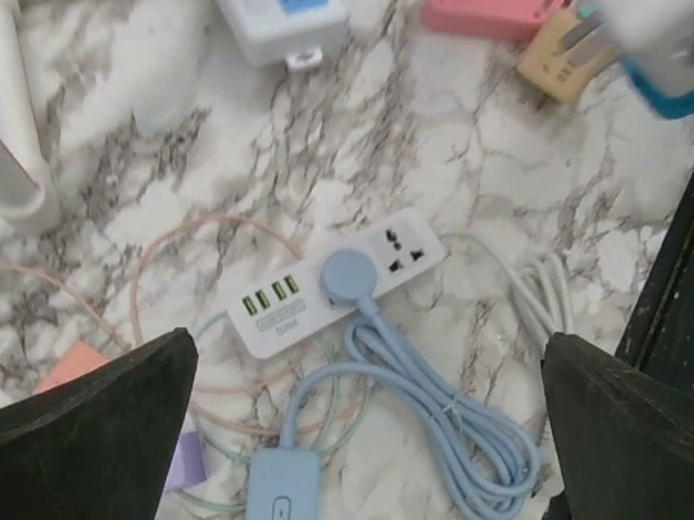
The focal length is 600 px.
Query: Would the hand remain short of the lilac bar at pixel 187,470 following a 0.91 inches forward move along its axis?
(A) Yes
(B) No
Result: A
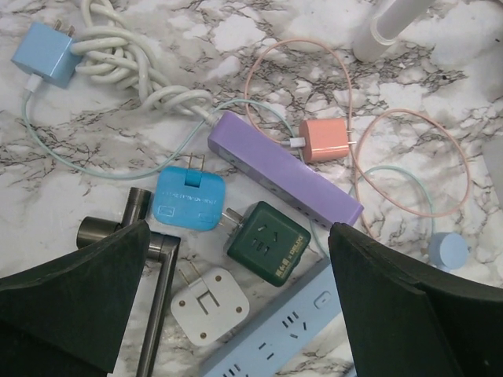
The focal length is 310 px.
Query: Would the hand remain short of the green cube adapter at pixel 268,243 following a 2.9 inches forward move along its axis?
(A) Yes
(B) No
Result: B
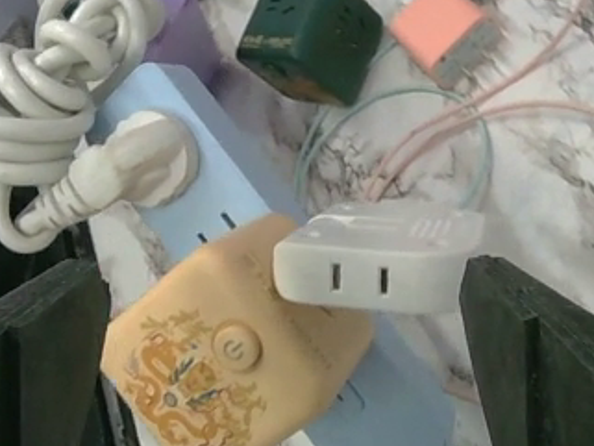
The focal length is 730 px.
Query: Would the hand remain short of the green socket block at pixel 311,37 following a 11 inches forward move along its axis?
(A) No
(B) Yes
Result: A
